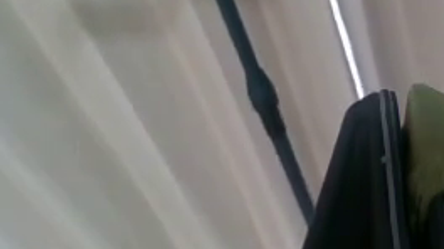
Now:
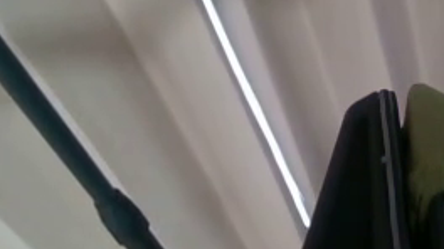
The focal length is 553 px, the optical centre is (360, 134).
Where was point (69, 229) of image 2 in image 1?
[188, 141]
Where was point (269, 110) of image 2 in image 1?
[358, 50]
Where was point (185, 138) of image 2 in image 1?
[288, 69]
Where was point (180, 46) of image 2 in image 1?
out of view
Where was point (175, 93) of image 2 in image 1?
[286, 28]
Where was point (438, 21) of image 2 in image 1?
out of view
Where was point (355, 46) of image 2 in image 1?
out of view
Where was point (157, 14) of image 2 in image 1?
out of view
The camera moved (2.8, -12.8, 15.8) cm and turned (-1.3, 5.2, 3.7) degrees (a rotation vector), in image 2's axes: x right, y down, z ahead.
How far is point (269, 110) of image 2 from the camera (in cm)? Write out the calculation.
Match in image 1: (358, 50)
Lens distortion: small
With the camera's turn undone = (358, 50) rotated by (1.3, -5.2, -3.7) degrees = (302, 39)
Parallax in y = 39 − 110 = -71 px
Pixels from centre = 39 − 134 = -95 px
Depth = (focal length × move down − pixels from centre × move ahead) / parallax = (553 × (-12.8) − (-95) × 15.8) / (-71) = (-7078.4 − (-1501)) / (-71) = -5577.4 / (-71) = 78.6 cm
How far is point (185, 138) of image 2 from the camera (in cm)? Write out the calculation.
Match in image 1: (288, 69)
Lens distortion: small
With the camera's turn undone = (288, 69) rotated by (1.3, -5.2, -3.7) degrees = (231, 62)
Parallax in y = 62 − 138 = -76 px
Pixels from centre = 62 − 134 = -72 px
Depth = (focal length × move down − pixels from centre × move ahead) / parallax = (553 × (-12.8) − (-72) × 15.8) / (-76) = (-7078.4 − (-1137.6)) / (-76) = -5940.8 / (-76) = 78.2 cm
